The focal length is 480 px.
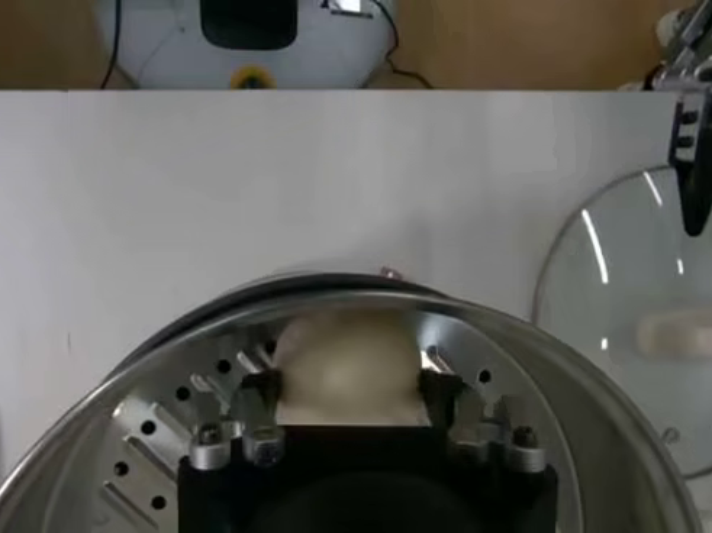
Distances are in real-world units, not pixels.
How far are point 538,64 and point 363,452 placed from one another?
4.055 ft

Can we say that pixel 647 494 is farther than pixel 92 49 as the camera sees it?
No

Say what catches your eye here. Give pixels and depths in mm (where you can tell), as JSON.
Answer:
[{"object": "baozi", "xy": [344, 367]}, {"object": "perforated tray", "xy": [157, 435], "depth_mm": 245}]

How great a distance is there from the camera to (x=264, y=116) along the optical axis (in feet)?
1.22

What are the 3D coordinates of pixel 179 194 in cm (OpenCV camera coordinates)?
(-13.6, -5.5, 35.6)

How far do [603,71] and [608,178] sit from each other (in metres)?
0.94

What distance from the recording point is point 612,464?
230 mm

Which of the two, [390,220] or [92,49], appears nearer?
[390,220]

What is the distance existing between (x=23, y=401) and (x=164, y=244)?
0.15 meters

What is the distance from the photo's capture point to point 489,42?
3.739ft

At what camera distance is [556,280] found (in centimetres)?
43.2

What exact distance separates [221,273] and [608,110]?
14.79 inches

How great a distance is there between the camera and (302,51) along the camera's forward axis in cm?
90.4

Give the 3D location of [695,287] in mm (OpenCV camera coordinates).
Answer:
(317, 20, 461)

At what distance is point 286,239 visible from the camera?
1.233 feet

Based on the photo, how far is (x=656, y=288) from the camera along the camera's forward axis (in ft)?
1.49

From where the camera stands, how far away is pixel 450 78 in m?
1.12

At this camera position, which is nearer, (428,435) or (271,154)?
(428,435)
